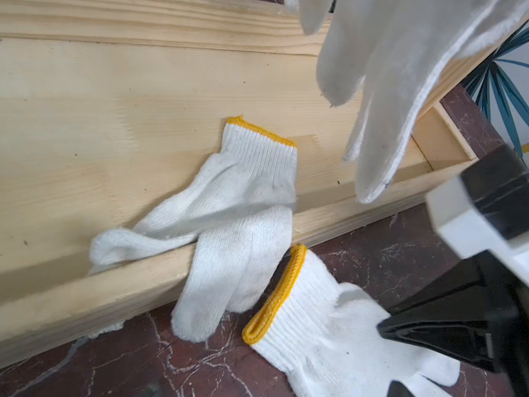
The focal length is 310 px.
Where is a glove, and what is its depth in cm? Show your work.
Pixel: (187, 218)
Edge pixels: (179, 192), (264, 288)
Span in pixels = sqrt((264 - 179)^2 + (288 - 192)^2) = 128 px
Physical span ≈ 9.1 cm
Distance from the camera = focal length * physical span / span in pixels = 310 * 9.1 / 128 = 22.0 cm
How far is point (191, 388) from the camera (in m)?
0.193
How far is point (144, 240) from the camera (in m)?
0.155
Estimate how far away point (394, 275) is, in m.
0.309
